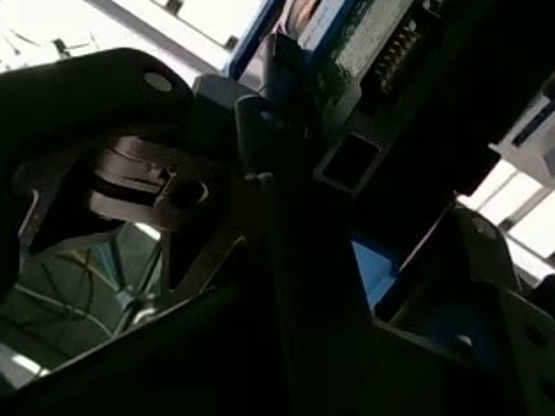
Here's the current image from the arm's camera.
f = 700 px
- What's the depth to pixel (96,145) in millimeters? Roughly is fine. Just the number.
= 100
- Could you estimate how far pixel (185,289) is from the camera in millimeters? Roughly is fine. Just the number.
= 106
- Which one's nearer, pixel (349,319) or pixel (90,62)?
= pixel (349,319)
